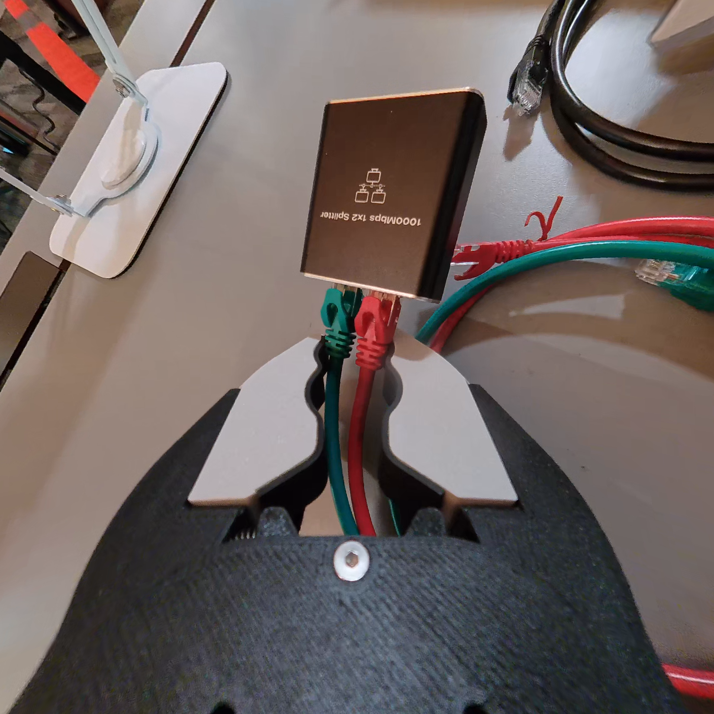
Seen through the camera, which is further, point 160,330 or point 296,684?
point 160,330

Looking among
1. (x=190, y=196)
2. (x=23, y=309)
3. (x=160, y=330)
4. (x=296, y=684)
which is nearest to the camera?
(x=296, y=684)

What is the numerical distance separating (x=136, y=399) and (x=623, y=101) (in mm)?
327

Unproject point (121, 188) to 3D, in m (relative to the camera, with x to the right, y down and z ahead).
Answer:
(-0.221, -0.158, 0.282)

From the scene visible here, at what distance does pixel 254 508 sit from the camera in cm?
6.3

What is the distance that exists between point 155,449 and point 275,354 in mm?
106

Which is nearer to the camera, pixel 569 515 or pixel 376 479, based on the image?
pixel 569 515

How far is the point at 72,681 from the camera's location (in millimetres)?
40

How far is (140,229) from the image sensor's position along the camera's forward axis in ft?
0.86

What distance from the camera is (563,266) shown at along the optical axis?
131mm

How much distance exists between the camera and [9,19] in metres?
3.53

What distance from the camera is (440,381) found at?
0.10m

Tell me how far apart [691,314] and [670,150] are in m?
0.07

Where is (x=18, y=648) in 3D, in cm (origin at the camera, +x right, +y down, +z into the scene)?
(-22.6, 19.5, 20.0)

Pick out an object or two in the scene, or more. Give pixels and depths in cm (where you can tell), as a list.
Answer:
- black switch (390, 185): 9.3 cm
- green plug (340, 313): 11.2 cm
- red plug (376, 320): 10.3 cm
- black cord coil (579, 127)

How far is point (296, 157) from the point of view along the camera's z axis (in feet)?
0.70

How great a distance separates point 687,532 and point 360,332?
0.13m

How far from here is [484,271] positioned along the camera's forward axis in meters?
0.13
